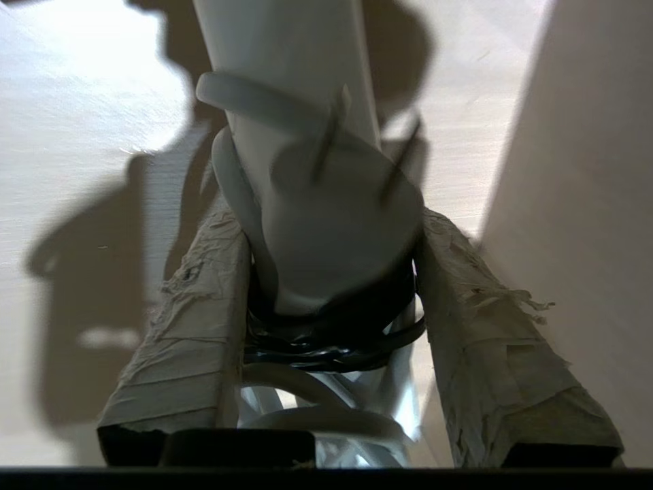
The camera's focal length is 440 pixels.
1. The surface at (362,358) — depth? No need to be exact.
5 inches
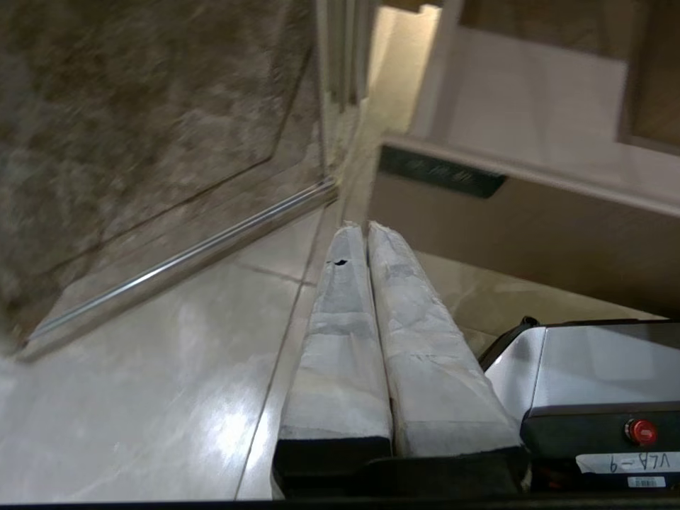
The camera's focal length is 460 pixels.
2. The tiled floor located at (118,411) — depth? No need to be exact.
29 inches
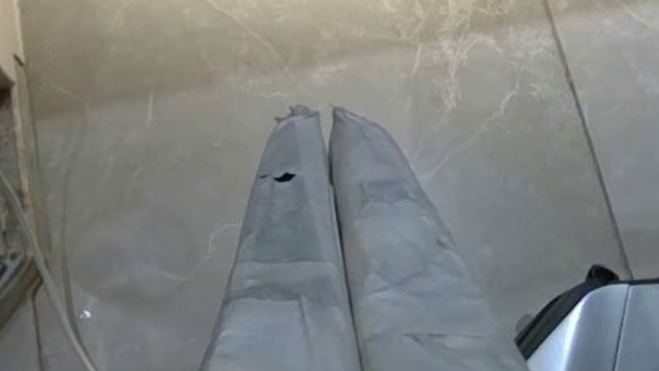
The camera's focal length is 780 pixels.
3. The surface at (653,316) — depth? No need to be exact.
22 inches
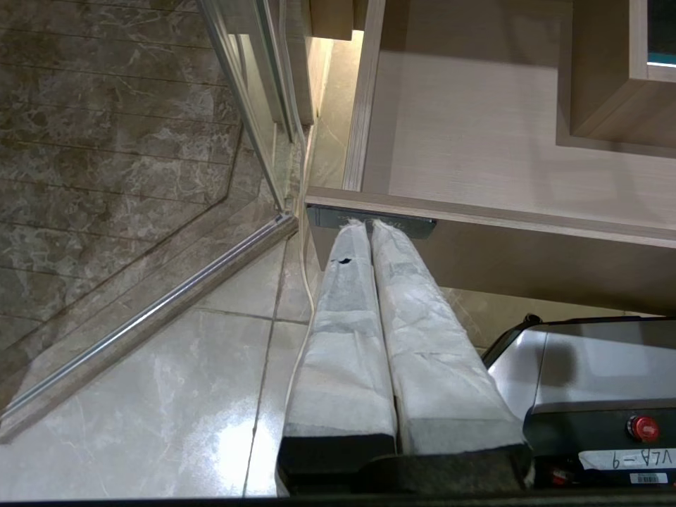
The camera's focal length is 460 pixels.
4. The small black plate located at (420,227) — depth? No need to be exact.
14 inches
